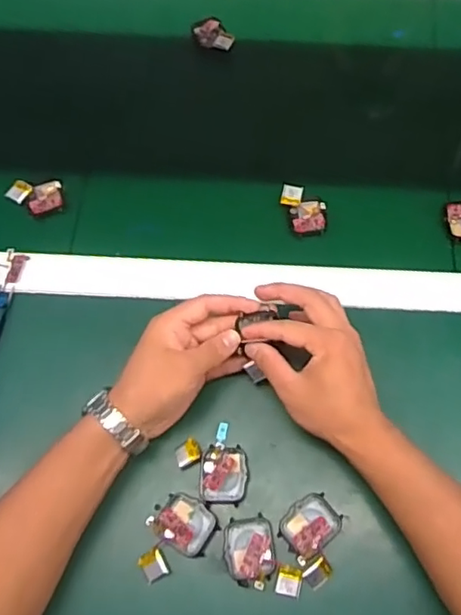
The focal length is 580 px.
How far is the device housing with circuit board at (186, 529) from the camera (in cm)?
46.3
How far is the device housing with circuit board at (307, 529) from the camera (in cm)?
46.5
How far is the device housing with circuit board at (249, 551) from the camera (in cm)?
45.7
